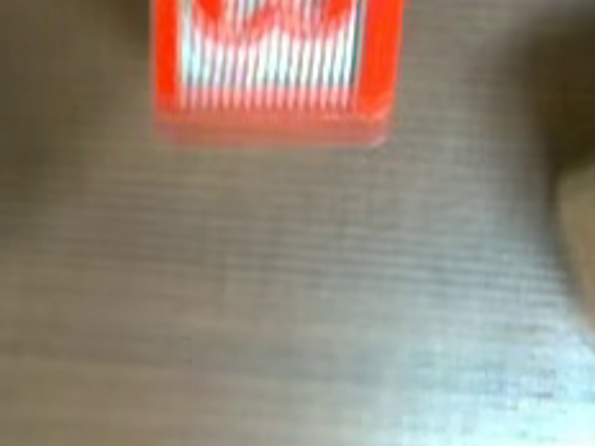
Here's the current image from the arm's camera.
Query: In this image, is the spot at pixel (206, 342) over 7 centimetres away from the camera? Yes or no?
Result: Yes
Query: I need to know which of the spot at pixel (88, 290) and the spot at pixel (285, 37) is farther from the camera. Answer in a sentence.
Result: The spot at pixel (88, 290), it's more distant.
Query: Quick one: depth of the spot at pixel (96, 29), in centimetres? Tell me briefly.
Result: 12.9 centimetres, roughly.
